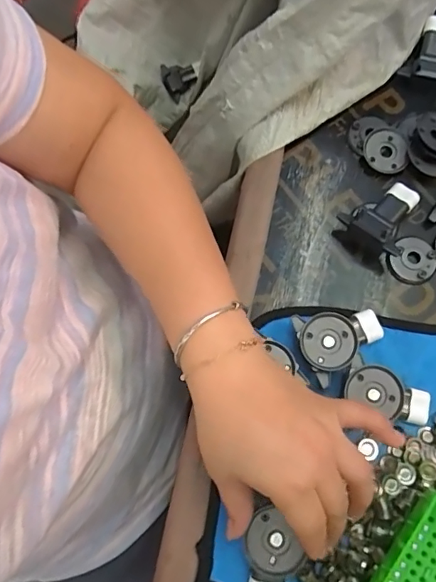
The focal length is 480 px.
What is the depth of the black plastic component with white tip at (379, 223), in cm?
40.0
